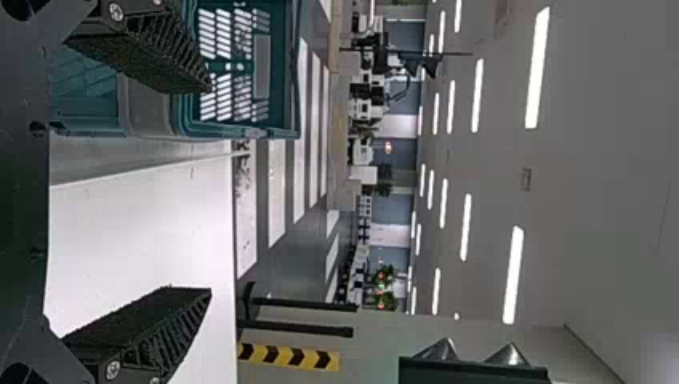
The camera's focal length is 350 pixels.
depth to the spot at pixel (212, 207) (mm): 591
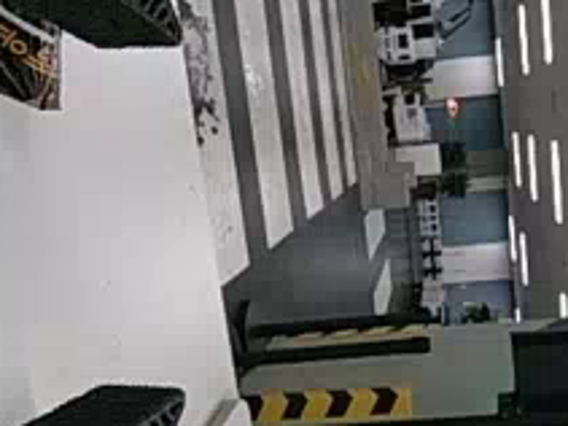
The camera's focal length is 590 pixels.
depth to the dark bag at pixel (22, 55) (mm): 353
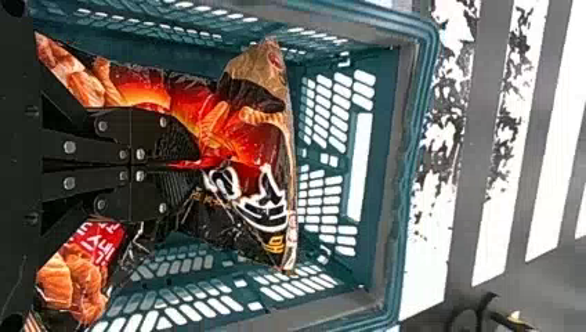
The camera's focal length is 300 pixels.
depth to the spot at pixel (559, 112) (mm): 2255
